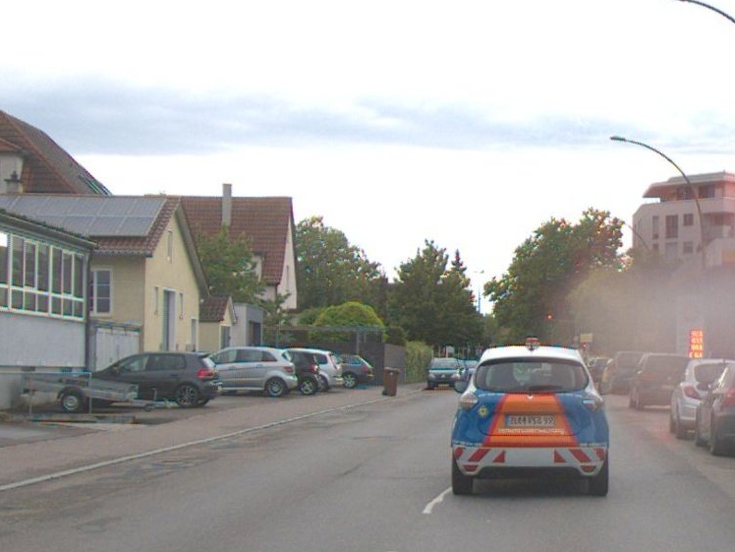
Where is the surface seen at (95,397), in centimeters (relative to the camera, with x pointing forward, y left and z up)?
(4154, 680, -294)

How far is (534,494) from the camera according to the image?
16.6 metres

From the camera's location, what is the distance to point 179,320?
193 feet

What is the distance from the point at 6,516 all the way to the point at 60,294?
30.3 meters

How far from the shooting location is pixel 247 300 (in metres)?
80.7

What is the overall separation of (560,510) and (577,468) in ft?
3.53

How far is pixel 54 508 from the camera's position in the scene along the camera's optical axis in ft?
54.4

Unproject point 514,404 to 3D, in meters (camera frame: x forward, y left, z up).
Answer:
(16.23, -1.50, -1.26)

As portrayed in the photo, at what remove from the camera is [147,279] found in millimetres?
53907

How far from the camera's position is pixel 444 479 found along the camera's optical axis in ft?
62.4

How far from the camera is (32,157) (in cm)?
7681

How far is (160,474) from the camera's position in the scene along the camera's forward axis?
2107cm

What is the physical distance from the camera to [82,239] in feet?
153

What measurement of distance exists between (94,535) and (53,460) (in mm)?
9703

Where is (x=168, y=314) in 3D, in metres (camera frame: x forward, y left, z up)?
(58.57, 7.03, -1.35)
